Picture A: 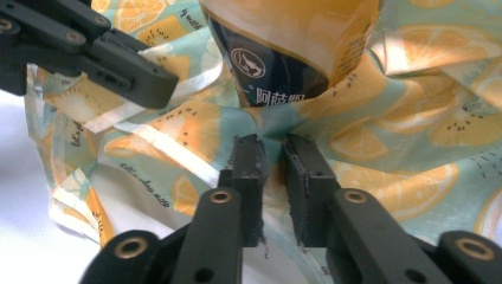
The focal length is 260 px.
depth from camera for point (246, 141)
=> 9.5 centimetres
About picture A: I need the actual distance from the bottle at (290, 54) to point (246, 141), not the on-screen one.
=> 3.4 centimetres
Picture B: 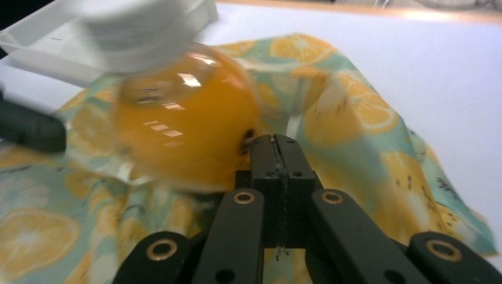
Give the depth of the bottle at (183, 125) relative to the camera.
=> 9.5 centimetres
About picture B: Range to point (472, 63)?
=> 25.3 centimetres
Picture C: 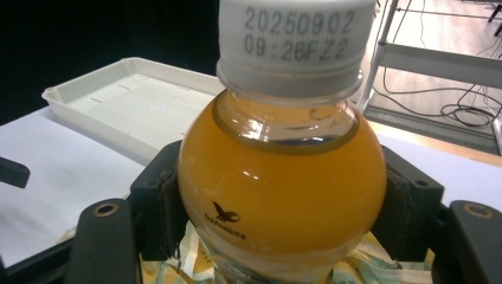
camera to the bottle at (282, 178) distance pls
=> 6.2 centimetres
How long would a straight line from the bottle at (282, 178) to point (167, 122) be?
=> 40.9 centimetres
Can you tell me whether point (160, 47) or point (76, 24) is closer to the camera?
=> point (76, 24)
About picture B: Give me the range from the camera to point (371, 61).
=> 28.0 centimetres
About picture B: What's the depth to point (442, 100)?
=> 23.4 centimetres
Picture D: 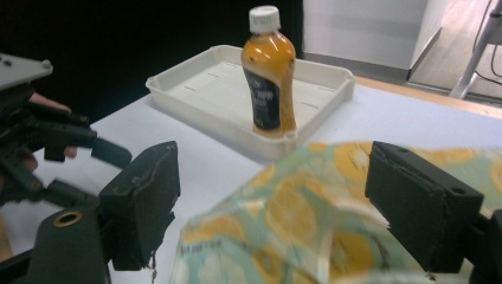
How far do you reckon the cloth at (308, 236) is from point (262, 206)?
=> 4.7 centimetres
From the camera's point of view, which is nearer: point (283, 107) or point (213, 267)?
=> point (213, 267)
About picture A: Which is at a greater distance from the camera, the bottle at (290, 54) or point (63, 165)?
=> point (63, 165)
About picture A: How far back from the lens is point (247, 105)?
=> 9.8 centimetres
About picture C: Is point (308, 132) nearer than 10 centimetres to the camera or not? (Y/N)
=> Y
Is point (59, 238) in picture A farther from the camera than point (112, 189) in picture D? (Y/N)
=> Y
